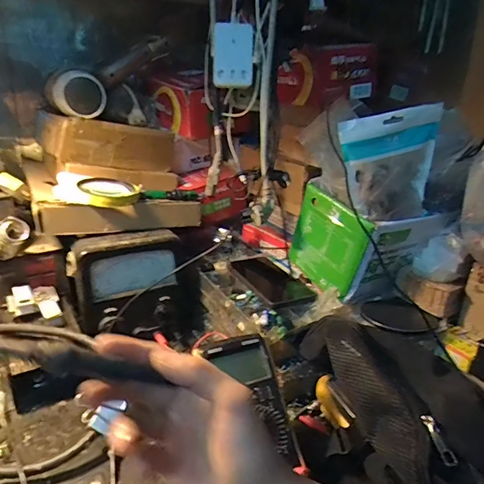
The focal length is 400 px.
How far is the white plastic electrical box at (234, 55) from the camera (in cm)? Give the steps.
Edges: (232, 22), (231, 88)
Real span ≈ 8.8 cm
Span in pixels = √((232 - 231)² + (88 - 22)²) = 66 px
Depth = focal length × real span / span in pixels = 400 × 8.8 / 66 = 53.3 cm
